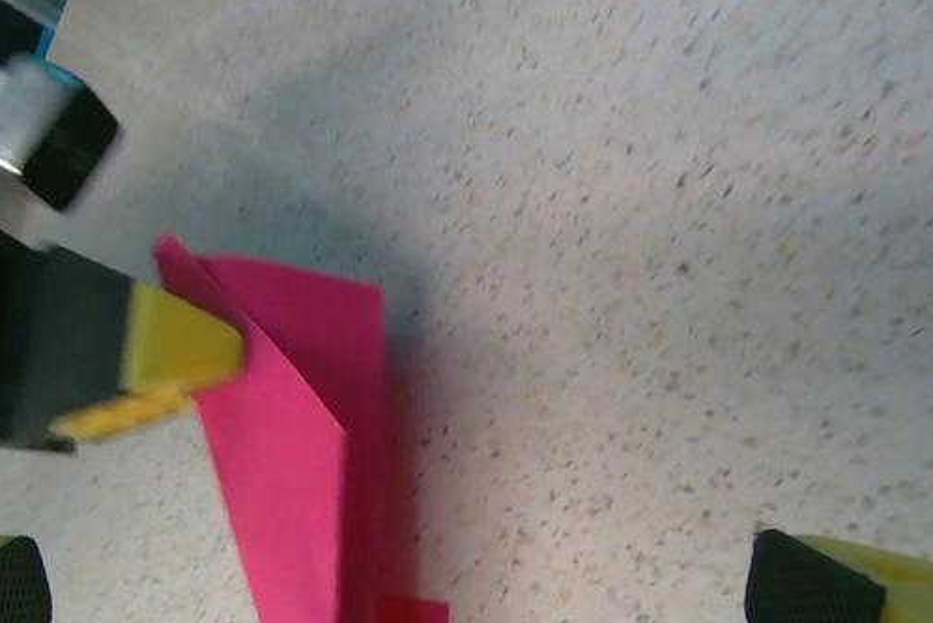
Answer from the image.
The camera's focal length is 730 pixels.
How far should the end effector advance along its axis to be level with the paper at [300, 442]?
11.7 cm forward.
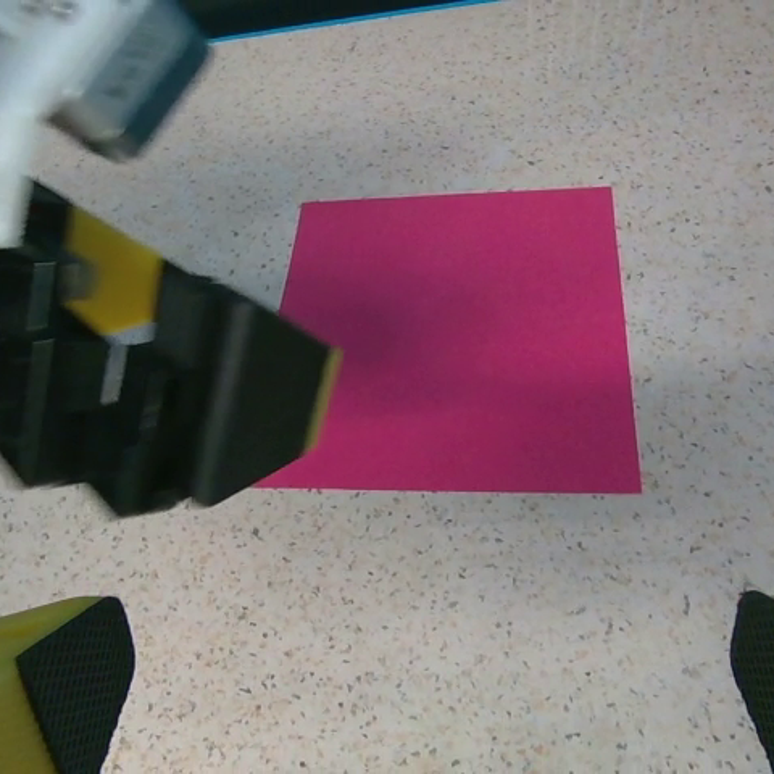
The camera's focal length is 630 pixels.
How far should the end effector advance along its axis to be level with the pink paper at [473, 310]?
26.0 cm forward.
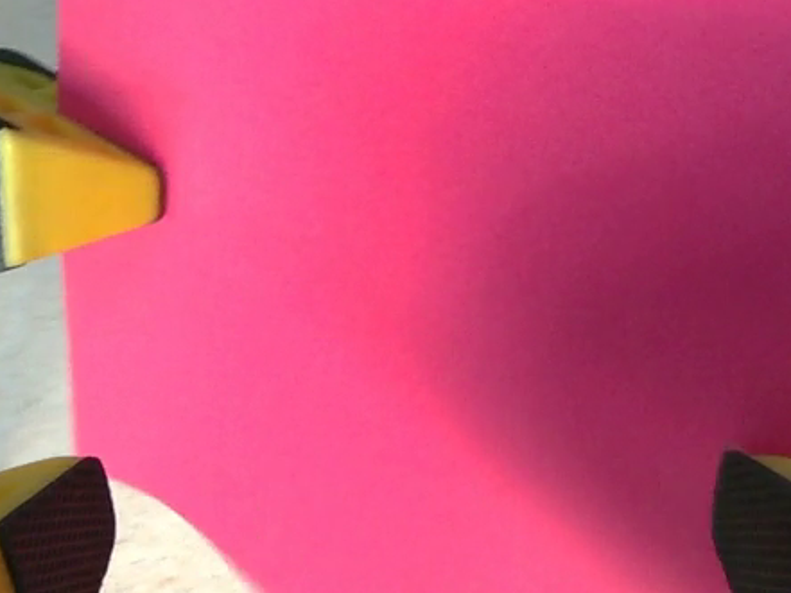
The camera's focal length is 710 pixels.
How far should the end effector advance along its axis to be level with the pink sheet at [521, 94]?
6.2 cm forward.
